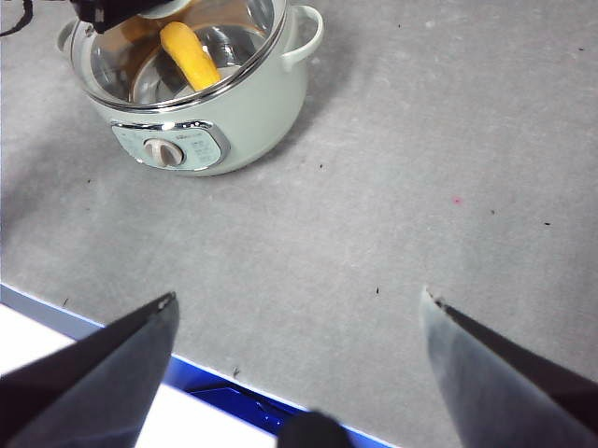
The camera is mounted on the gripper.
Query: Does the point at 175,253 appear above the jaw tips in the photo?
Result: Yes
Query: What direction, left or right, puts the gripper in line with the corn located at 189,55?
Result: Left
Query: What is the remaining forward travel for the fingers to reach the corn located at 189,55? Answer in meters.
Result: Roughly 0.412 m
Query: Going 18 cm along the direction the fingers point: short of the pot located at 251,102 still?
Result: Yes
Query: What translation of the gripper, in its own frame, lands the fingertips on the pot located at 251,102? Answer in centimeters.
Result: Left 5.5 cm / up 3.2 cm / forward 33.4 cm
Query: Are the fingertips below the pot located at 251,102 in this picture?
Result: Yes
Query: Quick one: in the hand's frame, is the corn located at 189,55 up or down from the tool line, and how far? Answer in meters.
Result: Up 0.075 m
